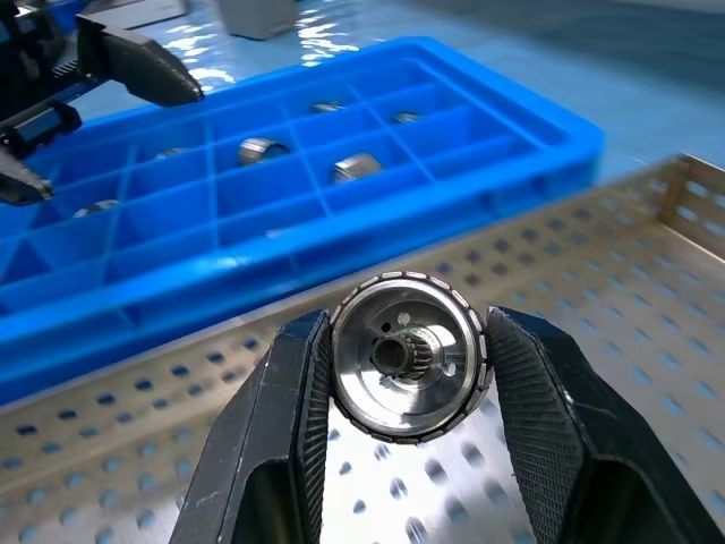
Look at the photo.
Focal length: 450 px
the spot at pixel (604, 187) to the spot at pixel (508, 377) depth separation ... 4.3 in
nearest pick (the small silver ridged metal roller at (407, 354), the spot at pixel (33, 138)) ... The small silver ridged metal roller at (407, 354)
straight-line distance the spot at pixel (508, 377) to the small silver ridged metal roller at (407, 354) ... 0.8 in
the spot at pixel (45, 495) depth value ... 6.7 in
